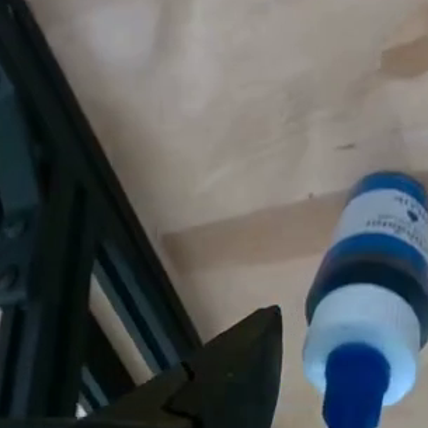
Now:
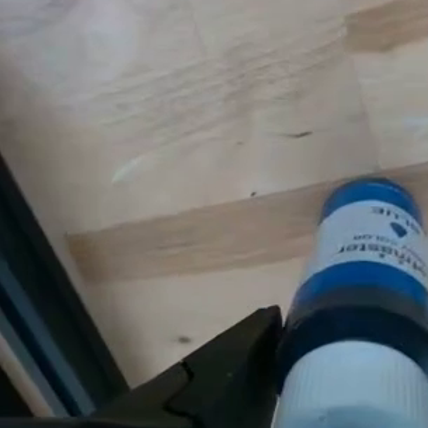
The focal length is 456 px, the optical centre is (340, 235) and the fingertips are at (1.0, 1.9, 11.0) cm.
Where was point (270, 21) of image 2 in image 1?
[320, 61]
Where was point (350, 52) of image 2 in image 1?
[384, 80]
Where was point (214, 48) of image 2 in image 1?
[276, 83]
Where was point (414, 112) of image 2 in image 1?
out of view
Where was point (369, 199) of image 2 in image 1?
[389, 189]
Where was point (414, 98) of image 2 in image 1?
out of view
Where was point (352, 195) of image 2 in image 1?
[375, 184]
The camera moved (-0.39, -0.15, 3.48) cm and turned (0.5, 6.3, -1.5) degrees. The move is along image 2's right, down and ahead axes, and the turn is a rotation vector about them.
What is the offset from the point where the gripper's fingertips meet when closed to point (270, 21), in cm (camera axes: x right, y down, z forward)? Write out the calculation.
Same point in image 1: (320, 61)
Lens distortion: small
With the camera's turn undone = (320, 61) rotated by (-0.5, -6.3, 1.5) degrees = (274, 63)
Parallax in y = 63 - 21 = 42 px
Pixels from centre = 63 - 235 = -172 px
Depth = (focal length × move down - pixels from centre × move ahead) / parallax = (456 × (-0.15) - (-172) × 3.48) / 42 = (-68.4 - (-598.56)) / 42 = 530.16 / 42 = 12.6 cm
Right of the camera = (x - centre x) × depth / focal length = (270 - 340) × 12.6 / 456 = -1.9 cm
Down from the camera = (y - centre y) × depth / focal length = (21 - 235) × 12.6 / 456 = -5.9 cm
From the fingertips = (right, down, depth) - fingertips = (-1.9, -5.9, 12.6) - (1.0, 1.9, 11.0) = (-2.9, -7.8, 1.6) cm
Between the fingers? no
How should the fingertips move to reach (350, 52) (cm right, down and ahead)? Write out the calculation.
Same point in image 1: (384, 80)
Lens distortion: small
With the camera's turn undone = (384, 80) rotated by (-0.5, -6.3, 1.5) degrees = (338, 86)
Parallax in y = 86 - 52 = 34 px
Pixels from centre = 86 - 235 = -149 px
Depth = (focal length × move down - pixels from centre × move ahead) / parallax = (456 × (-0.15) - (-149) × 3.48) / 34 = (-68.4 - (-518.52)) / 34 = 450.12 / 34 = 13.2 cm
Right of the camera = (x - centre x) × depth / focal length = (350 - 340) × 13.2 / 456 = 0.3 cm
Down from the camera = (y - centre y) × depth / focal length = (52 - 235) × 13.2 / 456 = -5.3 cm
From the fingertips = (right, down, depth) - fingertips = (0.3, -5.3, 13.2) - (1.0, 1.9, 11.0) = (-0.7, -7.2, 2.2) cm
Between the fingers? no
